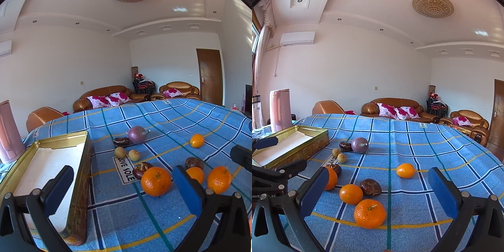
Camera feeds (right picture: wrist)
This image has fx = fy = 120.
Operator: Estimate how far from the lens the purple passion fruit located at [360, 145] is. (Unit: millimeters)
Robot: 334 millimeters.
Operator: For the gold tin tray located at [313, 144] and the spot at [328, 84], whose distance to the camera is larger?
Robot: The spot at [328, 84].
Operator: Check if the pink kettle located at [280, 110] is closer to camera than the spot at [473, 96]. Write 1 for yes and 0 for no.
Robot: 1
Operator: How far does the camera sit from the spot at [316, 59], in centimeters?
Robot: 205.4 centimeters.
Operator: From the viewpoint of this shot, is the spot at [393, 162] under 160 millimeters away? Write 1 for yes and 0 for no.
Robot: 0
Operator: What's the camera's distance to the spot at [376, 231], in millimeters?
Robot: 119 millimeters.
